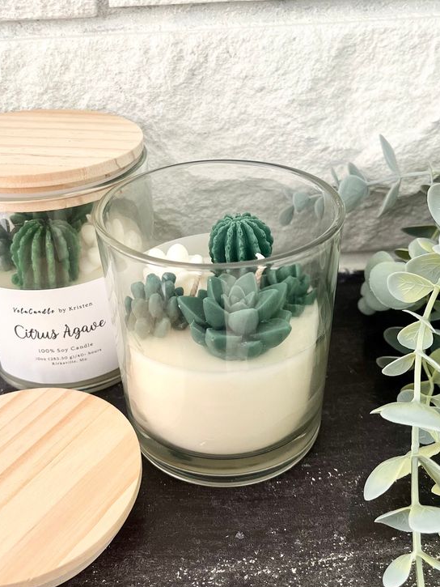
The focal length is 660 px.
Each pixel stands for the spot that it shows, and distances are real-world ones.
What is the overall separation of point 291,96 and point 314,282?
0.19 metres

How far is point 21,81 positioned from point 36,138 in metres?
0.09

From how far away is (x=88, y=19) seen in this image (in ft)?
1.51

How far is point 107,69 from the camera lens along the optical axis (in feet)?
1.54

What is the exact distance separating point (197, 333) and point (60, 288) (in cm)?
12

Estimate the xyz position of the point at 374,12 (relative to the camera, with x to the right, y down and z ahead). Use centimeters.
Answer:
(11, -20, 47)

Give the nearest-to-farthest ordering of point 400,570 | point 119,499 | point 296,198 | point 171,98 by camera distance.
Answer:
point 400,570, point 119,499, point 296,198, point 171,98

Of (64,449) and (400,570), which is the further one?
(64,449)

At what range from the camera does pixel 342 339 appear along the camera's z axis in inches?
19.6

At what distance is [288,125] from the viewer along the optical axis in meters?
0.50

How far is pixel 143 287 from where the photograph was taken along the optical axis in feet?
1.12

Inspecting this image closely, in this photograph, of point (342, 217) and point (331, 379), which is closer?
point (342, 217)

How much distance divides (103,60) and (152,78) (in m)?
0.04

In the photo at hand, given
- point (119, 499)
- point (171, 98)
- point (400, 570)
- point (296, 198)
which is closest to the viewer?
point (400, 570)

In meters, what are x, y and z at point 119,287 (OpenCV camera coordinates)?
(-0.06, 0.00, 0.36)

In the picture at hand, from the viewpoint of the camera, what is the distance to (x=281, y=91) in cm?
48

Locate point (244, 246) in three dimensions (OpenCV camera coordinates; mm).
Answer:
(14, -26, 366)

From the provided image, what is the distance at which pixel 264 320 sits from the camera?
1.08 ft

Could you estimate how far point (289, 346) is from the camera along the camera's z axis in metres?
0.35

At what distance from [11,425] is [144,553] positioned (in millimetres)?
106

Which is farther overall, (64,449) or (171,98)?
(171,98)

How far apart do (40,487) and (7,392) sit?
132 mm

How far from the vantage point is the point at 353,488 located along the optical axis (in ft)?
1.24
